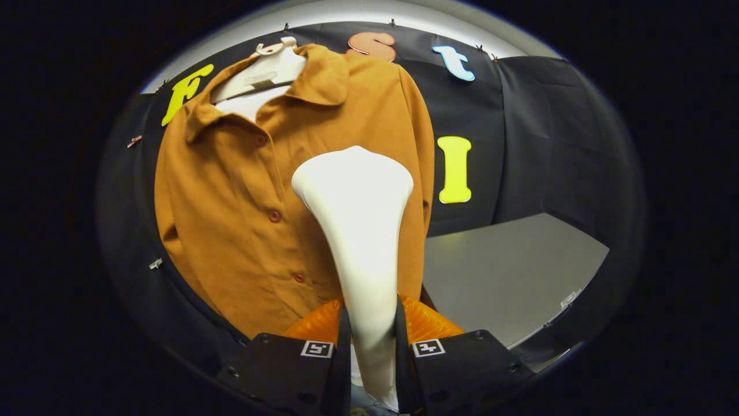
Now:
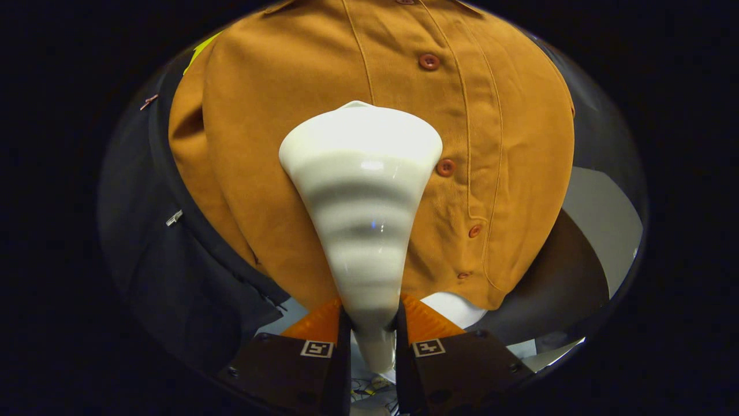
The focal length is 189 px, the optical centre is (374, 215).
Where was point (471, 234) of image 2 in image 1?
hidden
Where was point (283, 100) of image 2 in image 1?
[214, 242]
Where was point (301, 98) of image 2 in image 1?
[221, 242]
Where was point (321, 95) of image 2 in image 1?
[229, 241]
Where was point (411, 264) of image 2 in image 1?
hidden
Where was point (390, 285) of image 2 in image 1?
moved
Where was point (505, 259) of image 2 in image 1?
hidden
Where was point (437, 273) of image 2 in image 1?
hidden
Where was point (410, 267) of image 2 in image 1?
hidden
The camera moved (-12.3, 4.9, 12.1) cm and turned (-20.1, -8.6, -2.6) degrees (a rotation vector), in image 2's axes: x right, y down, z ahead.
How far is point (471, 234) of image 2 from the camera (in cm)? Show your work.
Same point in image 1: hidden, so can't triangulate
Depth ≈ 17.0 cm
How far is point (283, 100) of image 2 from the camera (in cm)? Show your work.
Same point in image 1: (214, 242)
Lens distortion: too large to triangulate
Depth ≈ 9.2 cm
